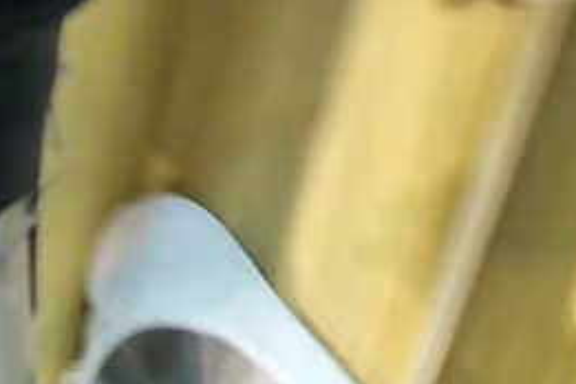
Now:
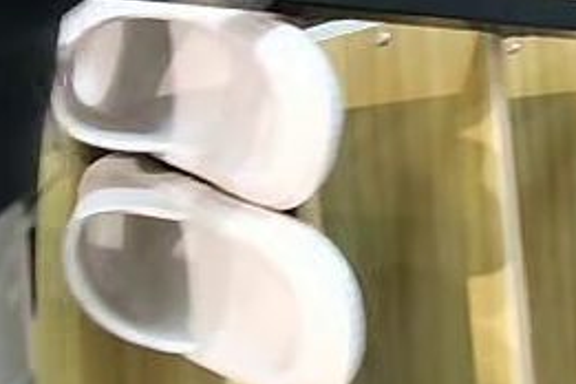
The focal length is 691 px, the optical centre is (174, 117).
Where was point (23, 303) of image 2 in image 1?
on the gripper
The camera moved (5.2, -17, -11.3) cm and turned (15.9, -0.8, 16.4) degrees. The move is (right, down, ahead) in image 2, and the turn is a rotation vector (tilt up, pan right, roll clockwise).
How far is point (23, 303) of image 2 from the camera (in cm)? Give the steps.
Same point in image 1: it moves with the camera, so can't triangulate
Depth ≈ 6.8 cm
